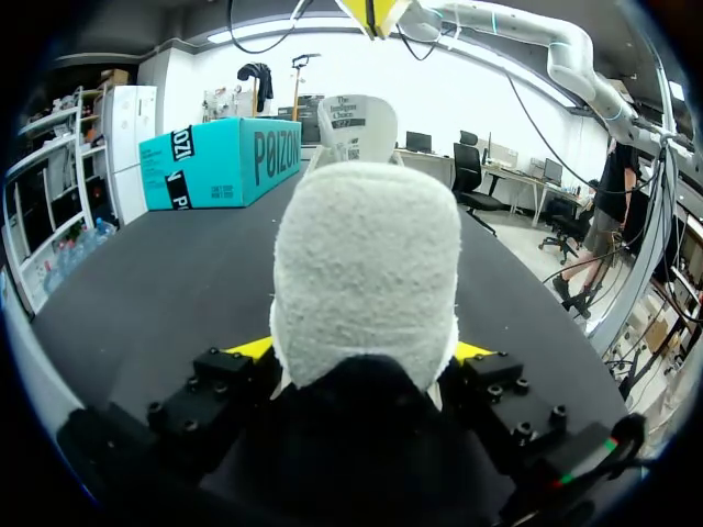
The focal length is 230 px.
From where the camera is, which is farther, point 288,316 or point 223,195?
point 223,195

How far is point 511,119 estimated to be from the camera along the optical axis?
2.59 meters

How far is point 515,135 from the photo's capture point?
2727mm

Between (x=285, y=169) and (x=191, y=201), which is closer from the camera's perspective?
(x=191, y=201)

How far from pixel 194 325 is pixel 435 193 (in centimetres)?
17.9

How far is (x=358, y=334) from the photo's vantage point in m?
0.06

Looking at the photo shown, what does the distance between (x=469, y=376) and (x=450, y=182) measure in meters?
3.58

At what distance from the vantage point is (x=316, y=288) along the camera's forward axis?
63 millimetres

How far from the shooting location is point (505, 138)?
2.77 meters

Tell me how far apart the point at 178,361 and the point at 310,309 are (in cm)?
12.9

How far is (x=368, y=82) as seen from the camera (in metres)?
2.37

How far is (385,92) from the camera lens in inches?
96.22

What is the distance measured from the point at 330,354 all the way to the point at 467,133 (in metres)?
2.76

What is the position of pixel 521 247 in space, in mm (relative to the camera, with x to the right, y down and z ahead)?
(1880, -125, 2152)

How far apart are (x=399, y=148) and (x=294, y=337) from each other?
9.744ft

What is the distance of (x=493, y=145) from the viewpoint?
281.9 centimetres

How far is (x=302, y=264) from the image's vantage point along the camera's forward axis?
6.2cm

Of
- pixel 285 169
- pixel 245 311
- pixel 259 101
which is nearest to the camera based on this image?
pixel 245 311

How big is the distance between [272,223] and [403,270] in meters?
0.28

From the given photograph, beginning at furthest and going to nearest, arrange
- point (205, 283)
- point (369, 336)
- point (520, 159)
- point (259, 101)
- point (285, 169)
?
point (520, 159) > point (259, 101) > point (285, 169) > point (205, 283) > point (369, 336)

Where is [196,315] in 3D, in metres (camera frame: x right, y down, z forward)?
(-0.127, 0.045, 0.148)

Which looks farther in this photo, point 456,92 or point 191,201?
point 456,92

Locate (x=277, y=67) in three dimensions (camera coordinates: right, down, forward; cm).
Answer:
(-101.1, -245.4, 208.3)
